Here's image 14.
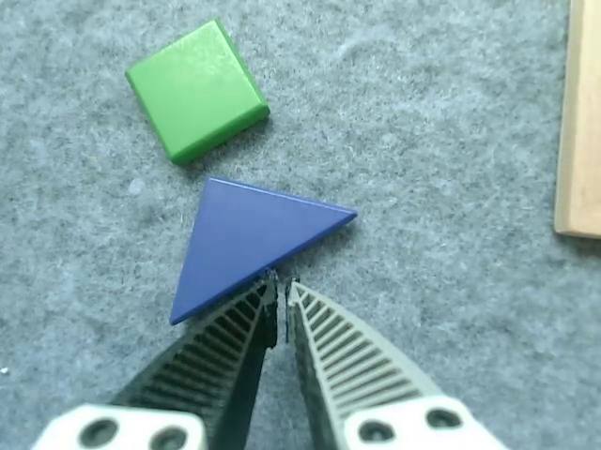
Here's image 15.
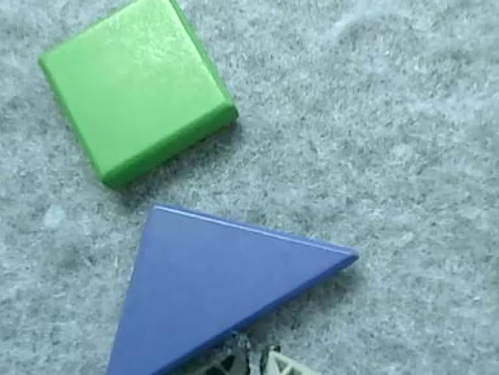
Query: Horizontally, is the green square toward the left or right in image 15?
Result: Left
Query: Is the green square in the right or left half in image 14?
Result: Left
